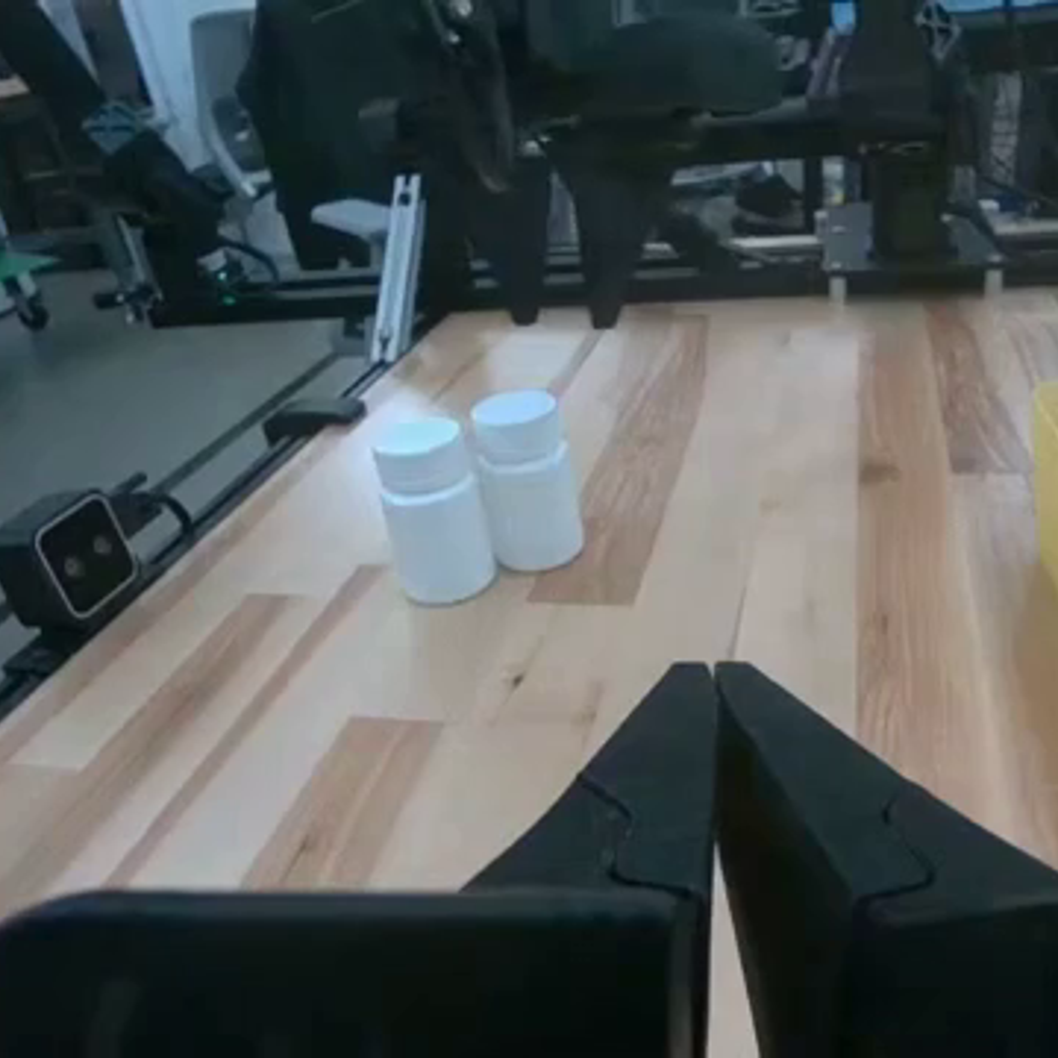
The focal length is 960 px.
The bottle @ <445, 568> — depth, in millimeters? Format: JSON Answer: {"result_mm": 392}
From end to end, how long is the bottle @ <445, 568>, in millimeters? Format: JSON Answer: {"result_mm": 76}
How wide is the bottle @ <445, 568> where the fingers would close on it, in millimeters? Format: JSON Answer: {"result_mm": 40}
